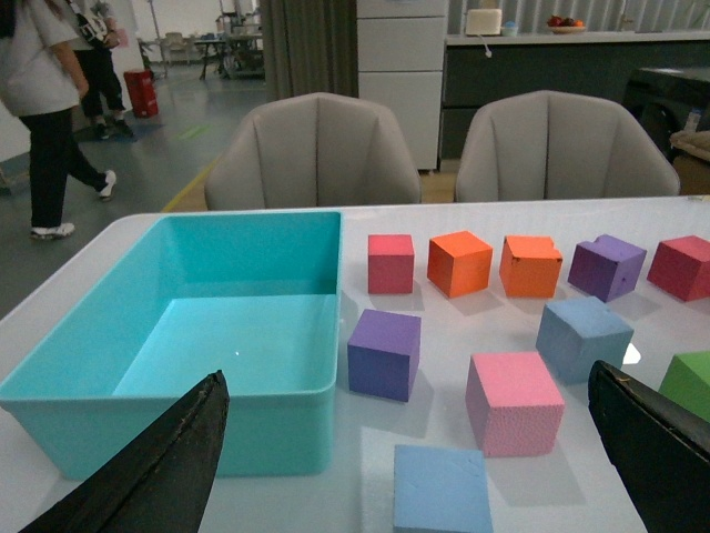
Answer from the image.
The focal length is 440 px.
**4.5 cm forward along the gripper axis — would that still leave it short of the blue block seen at x=439, y=482? (yes/no)**
Yes.

**In tool terms, how much left/right and up/down until the tool tip points at the blue block seen at x=439, y=482? Tell me briefly.**
Approximately 4.6 cm right and 19.0 cm down.

